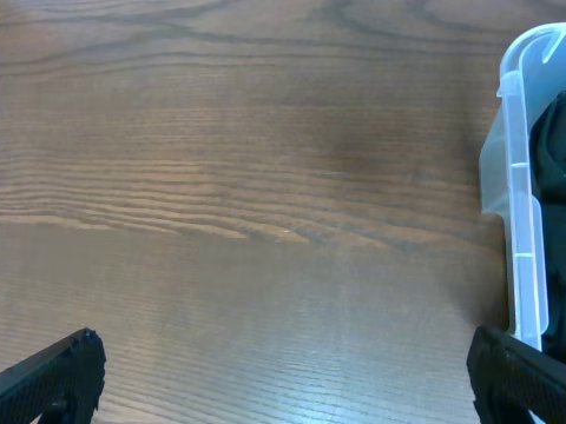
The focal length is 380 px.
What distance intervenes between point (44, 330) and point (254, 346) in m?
0.239

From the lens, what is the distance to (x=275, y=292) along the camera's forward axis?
36.2cm

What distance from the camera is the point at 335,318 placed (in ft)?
1.132

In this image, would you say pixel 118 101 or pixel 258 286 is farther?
pixel 118 101

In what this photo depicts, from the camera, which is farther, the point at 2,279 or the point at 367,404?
the point at 2,279

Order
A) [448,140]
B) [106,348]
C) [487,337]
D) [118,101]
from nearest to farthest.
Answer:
[487,337] → [448,140] → [106,348] → [118,101]

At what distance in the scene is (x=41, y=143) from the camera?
18.36 inches

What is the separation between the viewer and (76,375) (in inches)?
3.27

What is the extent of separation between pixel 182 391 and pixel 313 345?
0.440ft

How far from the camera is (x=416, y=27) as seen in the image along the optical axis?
0.387 metres

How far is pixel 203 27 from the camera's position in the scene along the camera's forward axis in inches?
17.63

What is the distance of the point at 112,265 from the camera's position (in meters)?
0.407

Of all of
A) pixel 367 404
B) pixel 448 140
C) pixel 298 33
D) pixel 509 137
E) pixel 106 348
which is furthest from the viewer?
pixel 298 33

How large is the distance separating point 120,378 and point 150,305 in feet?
0.252

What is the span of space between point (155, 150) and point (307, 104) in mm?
176

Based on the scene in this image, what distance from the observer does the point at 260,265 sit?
0.371 meters

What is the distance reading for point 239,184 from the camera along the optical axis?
39.4cm

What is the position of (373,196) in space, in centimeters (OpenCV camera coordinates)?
(8.4, -1.5, 36.1)

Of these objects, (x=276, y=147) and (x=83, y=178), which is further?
(x=83, y=178)

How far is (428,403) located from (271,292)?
0.161 meters

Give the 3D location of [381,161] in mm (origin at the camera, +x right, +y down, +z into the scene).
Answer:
(93, -48, 366)

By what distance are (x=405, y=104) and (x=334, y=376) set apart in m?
0.262

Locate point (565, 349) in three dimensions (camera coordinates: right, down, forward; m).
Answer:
(0.182, 0.089, 0.247)
